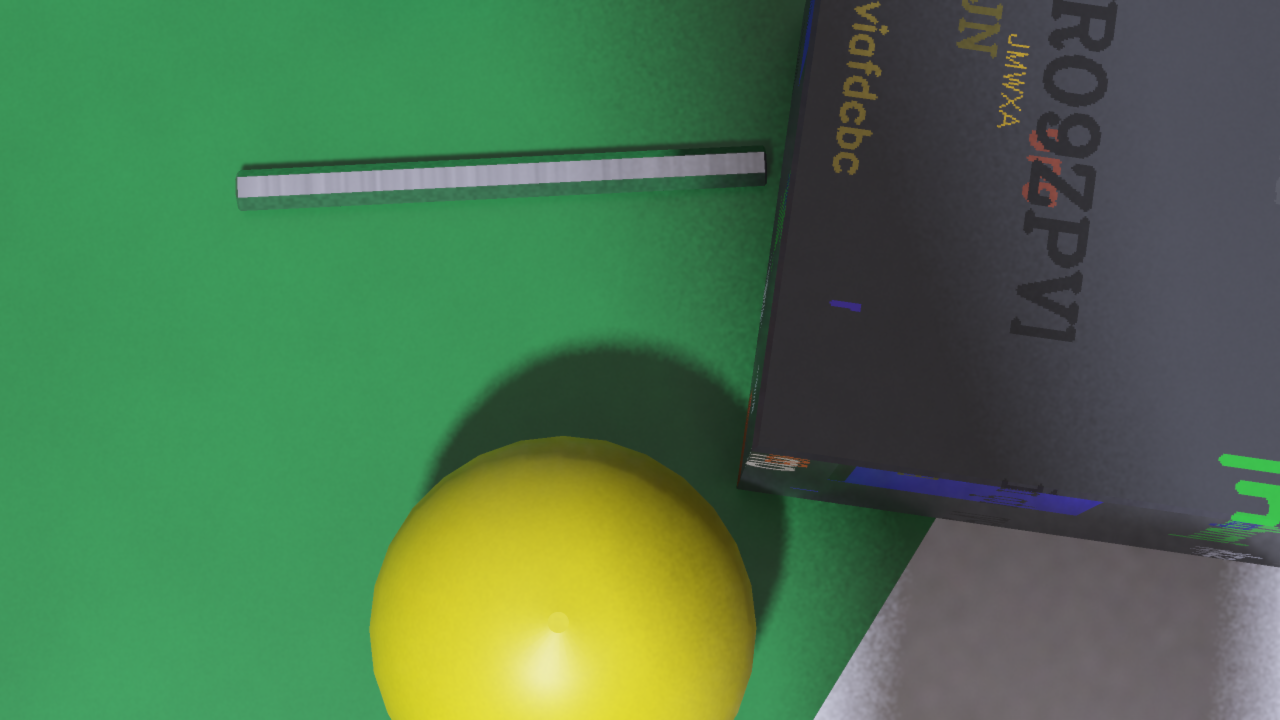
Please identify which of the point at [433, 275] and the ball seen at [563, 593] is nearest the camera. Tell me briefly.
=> The ball seen at [563, 593], it seems.
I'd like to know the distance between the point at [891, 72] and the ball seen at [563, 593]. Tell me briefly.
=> Roughly 9cm in a straight line.
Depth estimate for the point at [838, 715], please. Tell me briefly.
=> Roughly 47cm from the viewpoint.
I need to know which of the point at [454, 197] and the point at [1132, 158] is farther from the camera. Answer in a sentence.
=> The point at [454, 197] is further away.
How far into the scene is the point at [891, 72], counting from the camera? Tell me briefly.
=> 42cm.
